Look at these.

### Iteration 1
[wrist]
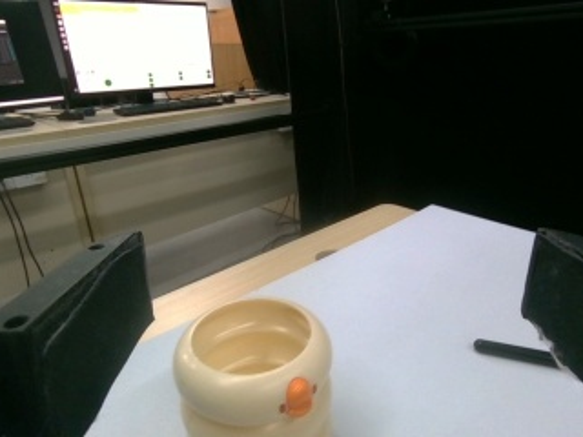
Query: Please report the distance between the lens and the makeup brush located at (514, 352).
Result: 355 millimetres

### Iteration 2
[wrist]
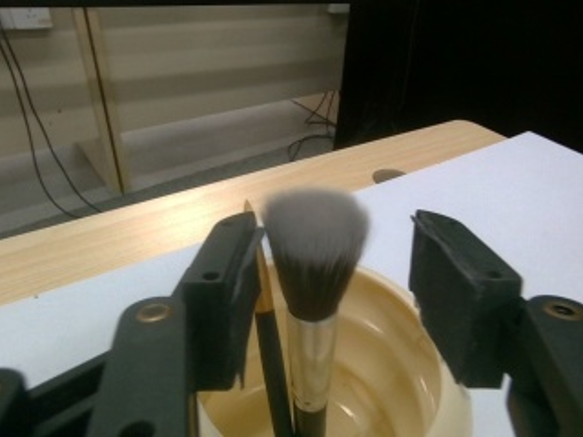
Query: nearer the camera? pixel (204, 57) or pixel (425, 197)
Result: Pixel (425, 197)
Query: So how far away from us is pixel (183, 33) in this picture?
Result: 1284 millimetres
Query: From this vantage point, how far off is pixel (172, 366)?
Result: 55 millimetres
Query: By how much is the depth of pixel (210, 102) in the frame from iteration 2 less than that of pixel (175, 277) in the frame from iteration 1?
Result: 272 millimetres
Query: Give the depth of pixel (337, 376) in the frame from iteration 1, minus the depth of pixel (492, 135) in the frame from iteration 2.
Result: -224 millimetres

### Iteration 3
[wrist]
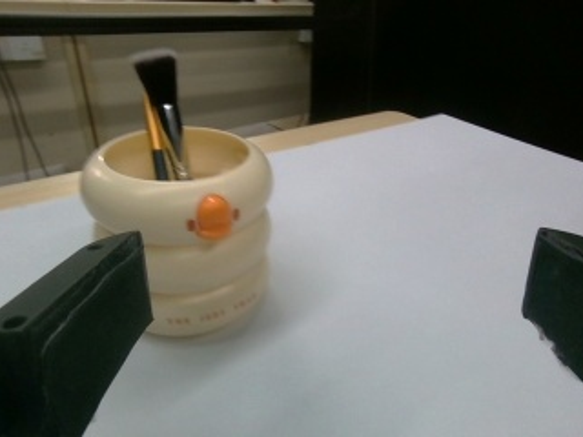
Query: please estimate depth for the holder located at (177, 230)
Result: 187 millimetres
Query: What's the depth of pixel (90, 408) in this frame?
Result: 69 millimetres
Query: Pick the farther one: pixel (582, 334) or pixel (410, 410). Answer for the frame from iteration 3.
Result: Pixel (410, 410)
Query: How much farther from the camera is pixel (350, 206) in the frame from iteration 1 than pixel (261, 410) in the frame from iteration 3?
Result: 1483 millimetres
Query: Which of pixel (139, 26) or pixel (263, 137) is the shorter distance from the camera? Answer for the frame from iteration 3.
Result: Pixel (263, 137)
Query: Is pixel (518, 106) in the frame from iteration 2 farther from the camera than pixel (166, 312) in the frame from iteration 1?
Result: Yes
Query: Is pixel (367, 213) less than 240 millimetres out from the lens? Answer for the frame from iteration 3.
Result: No
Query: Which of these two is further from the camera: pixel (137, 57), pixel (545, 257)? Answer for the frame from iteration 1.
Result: Pixel (137, 57)
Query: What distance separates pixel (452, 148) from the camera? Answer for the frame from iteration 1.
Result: 1197 millimetres
